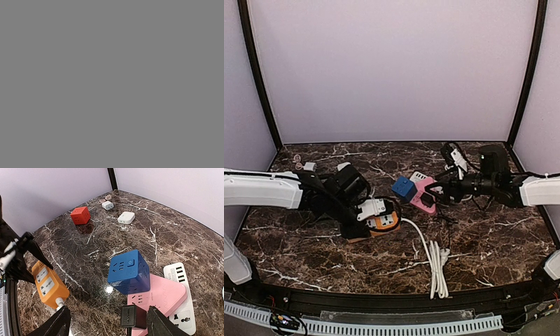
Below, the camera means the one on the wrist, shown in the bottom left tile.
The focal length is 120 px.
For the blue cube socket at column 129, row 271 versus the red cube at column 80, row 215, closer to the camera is the blue cube socket.
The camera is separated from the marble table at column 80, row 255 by 14.9 inches.
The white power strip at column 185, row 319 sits 6.4 inches from the camera.
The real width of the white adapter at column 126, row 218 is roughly 2.4 inches.
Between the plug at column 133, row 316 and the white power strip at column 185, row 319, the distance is 4.2 inches.
